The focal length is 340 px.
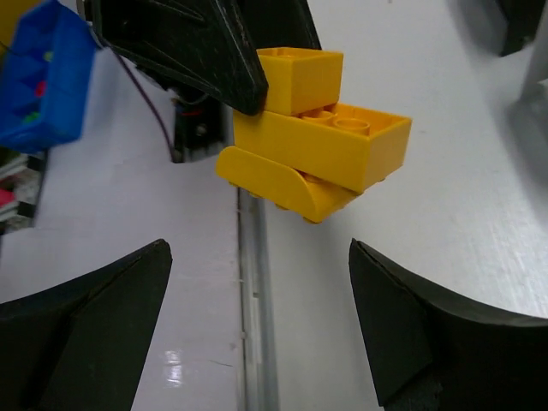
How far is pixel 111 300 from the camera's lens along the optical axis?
95 mm

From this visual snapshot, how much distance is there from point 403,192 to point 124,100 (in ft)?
1.875

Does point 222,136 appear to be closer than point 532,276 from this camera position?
No

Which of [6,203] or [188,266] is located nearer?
[188,266]

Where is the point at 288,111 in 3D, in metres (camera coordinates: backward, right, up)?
(-0.121, 0.005, 0.036)

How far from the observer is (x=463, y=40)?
0.378 meters

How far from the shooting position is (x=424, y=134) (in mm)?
369

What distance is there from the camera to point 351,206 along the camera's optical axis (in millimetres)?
385

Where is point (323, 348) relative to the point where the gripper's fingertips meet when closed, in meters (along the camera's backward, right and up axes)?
(-0.205, 0.058, -0.130)

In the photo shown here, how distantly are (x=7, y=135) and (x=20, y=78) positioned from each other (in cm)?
19.2

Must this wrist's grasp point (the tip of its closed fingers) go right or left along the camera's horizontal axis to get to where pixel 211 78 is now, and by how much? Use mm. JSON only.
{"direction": "left", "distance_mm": 19}

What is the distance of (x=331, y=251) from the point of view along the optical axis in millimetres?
381

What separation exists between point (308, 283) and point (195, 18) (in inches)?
12.16

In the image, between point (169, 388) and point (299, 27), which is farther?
point (169, 388)

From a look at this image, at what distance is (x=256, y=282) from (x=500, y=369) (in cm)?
37.2

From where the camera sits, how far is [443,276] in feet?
1.055

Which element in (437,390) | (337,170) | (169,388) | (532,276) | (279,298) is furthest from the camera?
(169,388)

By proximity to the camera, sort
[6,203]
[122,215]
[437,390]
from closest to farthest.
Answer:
[437,390], [122,215], [6,203]

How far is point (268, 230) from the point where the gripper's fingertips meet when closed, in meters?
0.278

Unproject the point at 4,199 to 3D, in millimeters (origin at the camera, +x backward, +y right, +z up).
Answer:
(-755, -614, 26)

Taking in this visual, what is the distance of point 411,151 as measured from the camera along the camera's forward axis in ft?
1.214

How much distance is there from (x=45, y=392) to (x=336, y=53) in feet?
0.443

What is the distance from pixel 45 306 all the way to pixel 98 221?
583 mm

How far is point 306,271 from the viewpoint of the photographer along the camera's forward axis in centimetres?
38.8

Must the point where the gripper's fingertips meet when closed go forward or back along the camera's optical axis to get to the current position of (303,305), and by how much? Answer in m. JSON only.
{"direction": "forward", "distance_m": 0.229}

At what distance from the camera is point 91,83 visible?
0.753m

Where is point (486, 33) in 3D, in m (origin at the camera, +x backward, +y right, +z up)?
(-0.368, 0.236, 0.196)
